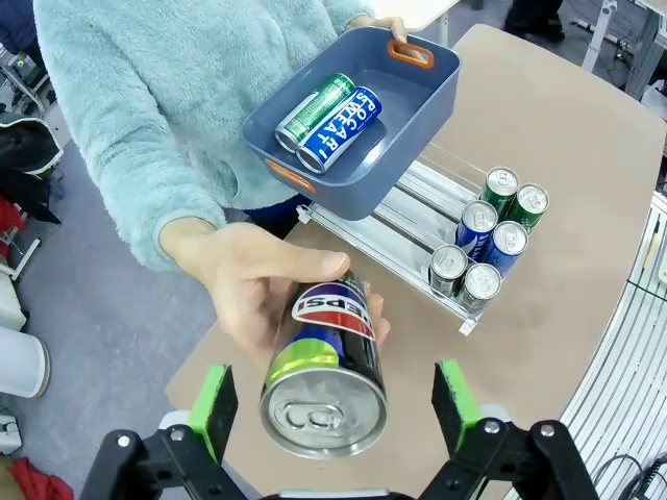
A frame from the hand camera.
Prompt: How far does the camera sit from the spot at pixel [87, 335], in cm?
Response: 170.3 cm.

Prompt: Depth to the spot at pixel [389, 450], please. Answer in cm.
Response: 54.5 cm.

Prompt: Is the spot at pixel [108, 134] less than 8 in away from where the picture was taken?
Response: No.

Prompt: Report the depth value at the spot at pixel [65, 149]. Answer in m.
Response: 2.386 m.

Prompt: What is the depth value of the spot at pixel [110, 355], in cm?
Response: 163.7 cm.

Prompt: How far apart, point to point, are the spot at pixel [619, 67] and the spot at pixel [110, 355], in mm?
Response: 3558 mm.

